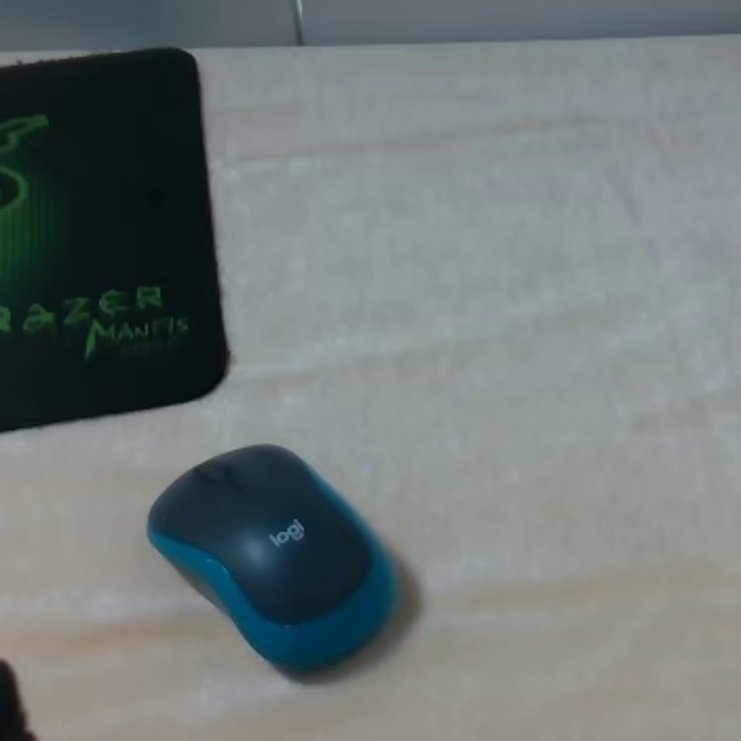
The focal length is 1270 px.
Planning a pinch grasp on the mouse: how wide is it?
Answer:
51 millimeters
